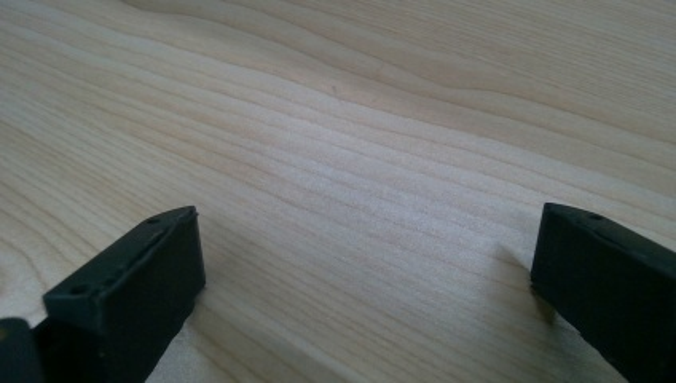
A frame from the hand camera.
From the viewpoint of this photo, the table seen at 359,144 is 5 in away.
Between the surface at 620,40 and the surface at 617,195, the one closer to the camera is the surface at 617,195.
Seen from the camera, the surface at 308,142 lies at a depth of 5 in.
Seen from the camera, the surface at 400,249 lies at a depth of 4 in.
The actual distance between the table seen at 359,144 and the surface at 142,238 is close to 3 in.
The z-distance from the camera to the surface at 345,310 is 4 in.
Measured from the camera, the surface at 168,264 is 3 in away.
